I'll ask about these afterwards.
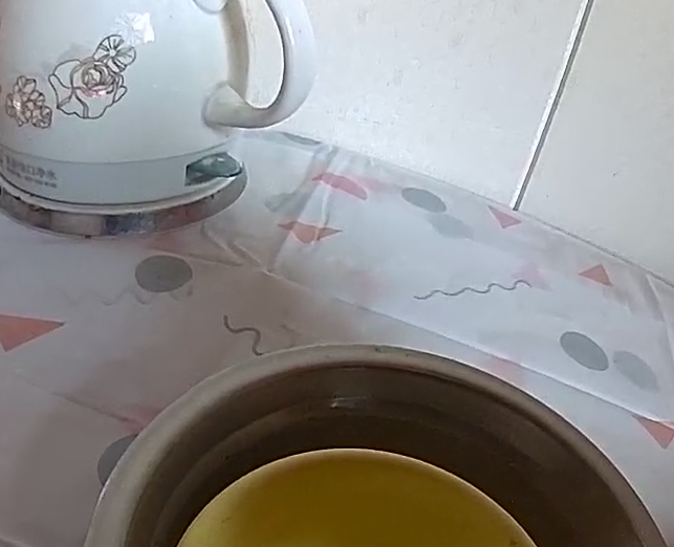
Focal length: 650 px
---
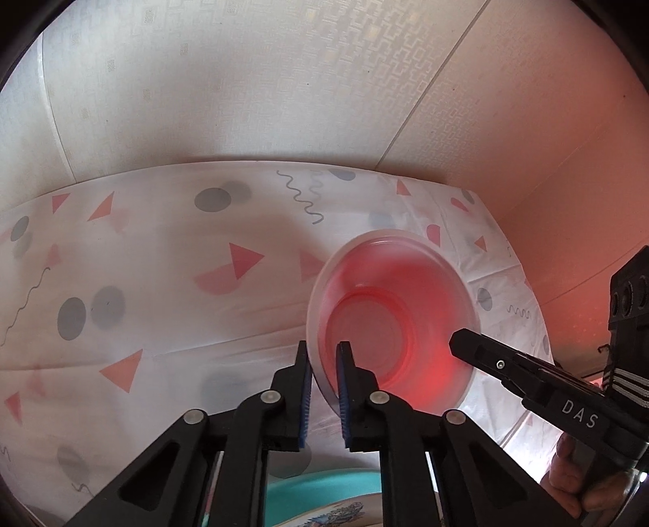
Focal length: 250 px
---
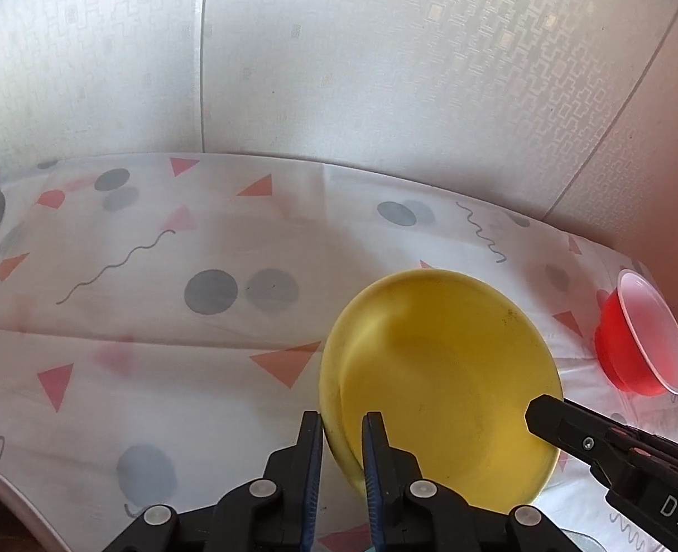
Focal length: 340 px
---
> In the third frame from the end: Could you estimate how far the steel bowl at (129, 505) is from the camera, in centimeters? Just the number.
14.8
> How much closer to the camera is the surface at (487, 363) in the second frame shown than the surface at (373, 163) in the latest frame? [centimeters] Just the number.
19.0
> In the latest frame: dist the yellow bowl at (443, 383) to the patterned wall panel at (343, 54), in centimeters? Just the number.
23.7
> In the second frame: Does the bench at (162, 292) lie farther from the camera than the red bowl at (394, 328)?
no
